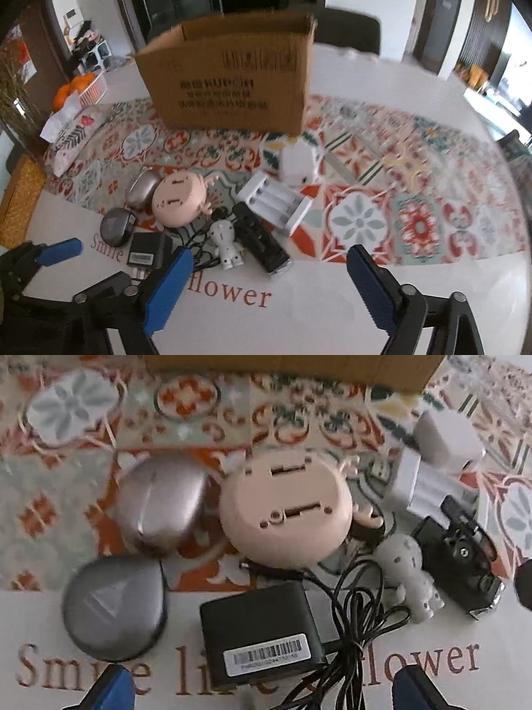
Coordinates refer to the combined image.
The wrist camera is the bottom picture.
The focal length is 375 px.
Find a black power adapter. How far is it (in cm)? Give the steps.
Position in the image: (262, 634)
Edge pixels: (204, 649), (315, 623)
Apparent span = √((315 − 204)² + (649 − 623)²) = 114 px
Actual span ≈ 5.1 cm
Distance = focal length × actual span ÷ apparent span = 375 × 5.1 ÷ 114 = 16.8 cm
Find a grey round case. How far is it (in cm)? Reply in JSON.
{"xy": [116, 609], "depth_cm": 16.4}
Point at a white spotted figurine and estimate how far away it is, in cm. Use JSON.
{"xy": [411, 576], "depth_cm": 19.3}
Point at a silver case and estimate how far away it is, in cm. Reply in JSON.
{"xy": [161, 503], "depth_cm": 18.7}
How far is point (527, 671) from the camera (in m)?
0.204
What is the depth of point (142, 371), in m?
0.259
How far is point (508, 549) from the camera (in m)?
0.236
